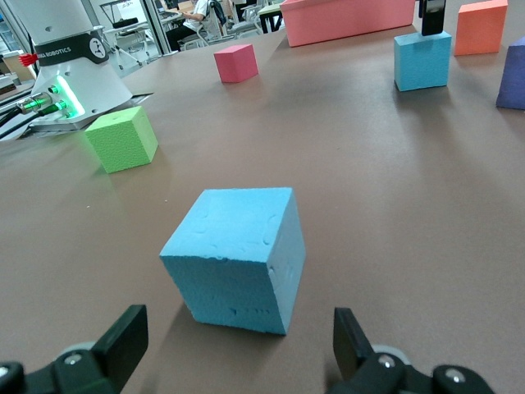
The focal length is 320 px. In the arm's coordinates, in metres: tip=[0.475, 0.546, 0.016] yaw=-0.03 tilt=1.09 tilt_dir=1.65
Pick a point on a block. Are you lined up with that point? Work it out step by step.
Block: pixel (234, 256)
Spot straight below the gripper: (255, 342)
Error right in the picture ~ 0.004 m
Error up in the picture ~ 0.009 m
Picture right, in the arm's axes = (cos(yaw), sin(yaw)) = (cos(-0.03), sin(-0.03)) = (1.000, -0.030)
Picture up, in the arm's axes = (-sin(yaw), cos(yaw)) = (0.030, 1.000)
Move = error right * picture right + error up * picture up = 0.004 * (1.000, -0.030) + 0.009 * (0.030, 1.000) = (0.004, 0.009) m
New position = tip + move = (0.475, 0.546) + (0.004, 0.009) = (0.479, 0.555) m
Distance to move = sqrt(0.004**2 + 0.009**2) = 0.010 m
Lined up (within 0.02 m)? 0.010 < 0.02, so yes
